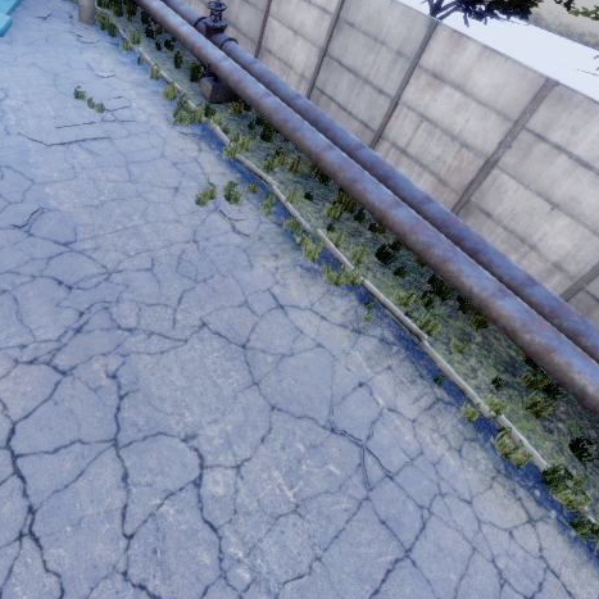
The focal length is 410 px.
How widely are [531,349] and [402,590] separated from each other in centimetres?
396

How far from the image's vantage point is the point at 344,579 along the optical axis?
4.72 m

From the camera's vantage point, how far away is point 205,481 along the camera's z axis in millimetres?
4800

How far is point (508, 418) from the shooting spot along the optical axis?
23.3ft

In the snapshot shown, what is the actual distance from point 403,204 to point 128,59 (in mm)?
9547

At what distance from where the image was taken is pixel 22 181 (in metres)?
6.74

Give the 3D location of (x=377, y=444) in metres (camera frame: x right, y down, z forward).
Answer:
(1.02, 1.92, 5.88)

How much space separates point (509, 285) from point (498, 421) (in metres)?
2.38

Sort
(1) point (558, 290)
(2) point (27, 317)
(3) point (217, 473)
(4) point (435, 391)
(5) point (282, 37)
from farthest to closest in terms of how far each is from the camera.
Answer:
1. (5) point (282, 37)
2. (1) point (558, 290)
3. (4) point (435, 391)
4. (2) point (27, 317)
5. (3) point (217, 473)

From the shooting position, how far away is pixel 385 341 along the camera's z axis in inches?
286

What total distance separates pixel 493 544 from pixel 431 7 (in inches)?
625

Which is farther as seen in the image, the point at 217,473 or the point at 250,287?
the point at 250,287

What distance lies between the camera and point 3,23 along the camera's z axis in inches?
390

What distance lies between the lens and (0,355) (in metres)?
4.79

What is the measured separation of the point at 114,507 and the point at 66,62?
442 inches

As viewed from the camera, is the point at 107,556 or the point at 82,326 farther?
the point at 82,326

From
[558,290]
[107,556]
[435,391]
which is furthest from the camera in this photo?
[558,290]

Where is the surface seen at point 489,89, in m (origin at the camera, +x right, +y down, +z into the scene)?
(3.99, -4.49, 8.78)

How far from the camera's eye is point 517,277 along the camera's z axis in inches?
302

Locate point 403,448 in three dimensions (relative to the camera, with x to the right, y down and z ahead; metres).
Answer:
(1.39, 2.01, 6.03)

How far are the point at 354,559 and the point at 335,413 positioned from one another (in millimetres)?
1668

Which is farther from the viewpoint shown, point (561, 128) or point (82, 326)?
point (561, 128)

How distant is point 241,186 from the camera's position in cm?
878
